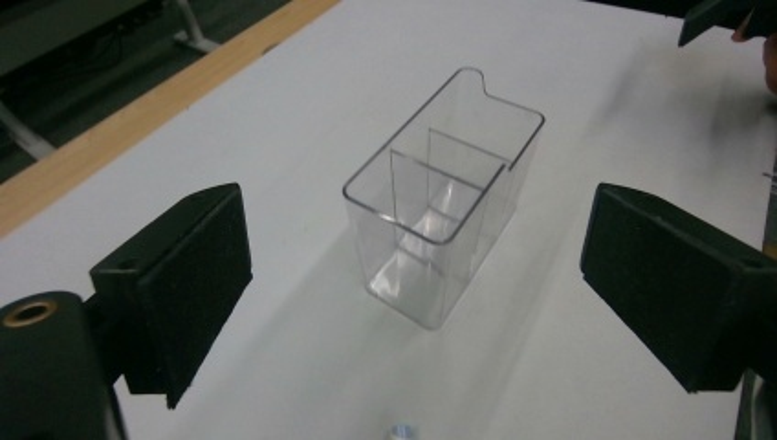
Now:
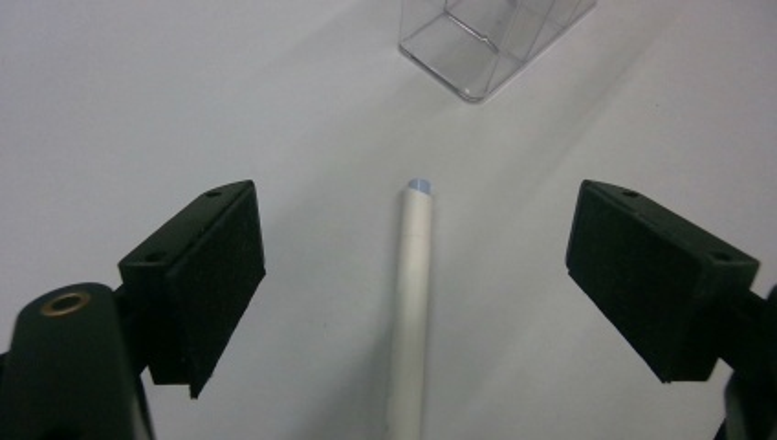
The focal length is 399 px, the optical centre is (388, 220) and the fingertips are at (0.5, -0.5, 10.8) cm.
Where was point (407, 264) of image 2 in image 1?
out of view
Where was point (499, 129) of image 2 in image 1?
[458, 350]
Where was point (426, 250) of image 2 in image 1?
out of view
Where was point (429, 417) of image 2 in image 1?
out of view
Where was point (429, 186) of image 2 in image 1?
[409, 429]
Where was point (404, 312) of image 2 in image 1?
out of view
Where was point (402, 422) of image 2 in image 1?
out of view
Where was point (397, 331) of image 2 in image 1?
out of view
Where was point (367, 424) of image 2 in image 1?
out of view
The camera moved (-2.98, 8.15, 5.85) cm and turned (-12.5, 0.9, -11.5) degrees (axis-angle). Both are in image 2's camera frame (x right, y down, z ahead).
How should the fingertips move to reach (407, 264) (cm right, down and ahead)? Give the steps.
Same point in image 1: out of view, so can't triangulate
Depth ~ 16.3 cm
Right of the camera = (x - centre x) * depth / focal length = (407 - 388) * 16.3 / 399 = 0.8 cm
Down from the camera = (y - centre y) * depth / focal length = (264 - 220) * 16.3 / 399 = 1.8 cm
Offset = (right, down, depth) - fingertips = (0.8, 1.8, 16.3) - (0.5, -0.5, 10.8) = (0.3, 2.3, 5.5) cm
Between the fingers? no
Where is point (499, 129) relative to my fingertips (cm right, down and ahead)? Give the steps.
Same point in image 1: (458, 350)
Lens distortion: small
Corrected for the turn = (458, 350) rotated by (12.5, -0.9, 11.5) degrees = (431, 269)
Disparity in y = 269 - 129 = 140 px
Pixels from centre = 269 - 220 = 49 px
Depth = (focal length * move down - pixels from centre * move ahead) / disparity = (399 * 8.15 - 49 * 5.85) / 140 = (3251.85 - 286.65) / 140 = 2965.2 / 140 = 21.2 cm
Right of the camera = (x - centre x) * depth / focal length = (499 - 388) * 21.2 / 399 = 5.9 cm
Down from the camera = (y - centre y) * depth / focal length = (129 - 220) * 21.2 / 399 = -4.8 cm
Offset = (right, down, depth) - fingertips = (5.9, -4.8, 21.2) - (0.5, -0.5, 10.8) = (5.4, -4.3, 10.4) cm
Between the fingers? no
